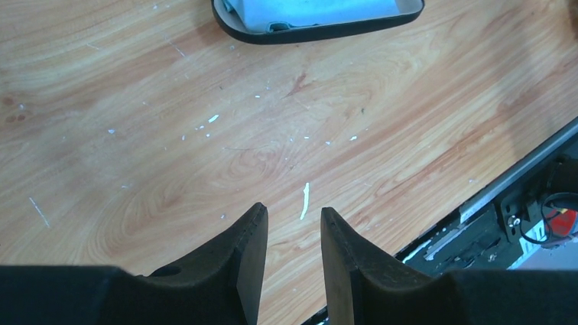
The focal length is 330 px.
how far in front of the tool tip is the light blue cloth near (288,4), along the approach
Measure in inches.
about 6.1 inches
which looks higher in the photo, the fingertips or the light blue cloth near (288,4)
the light blue cloth near (288,4)
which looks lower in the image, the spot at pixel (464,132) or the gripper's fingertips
the gripper's fingertips
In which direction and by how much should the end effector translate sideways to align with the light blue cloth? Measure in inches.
left: 0.2 inches
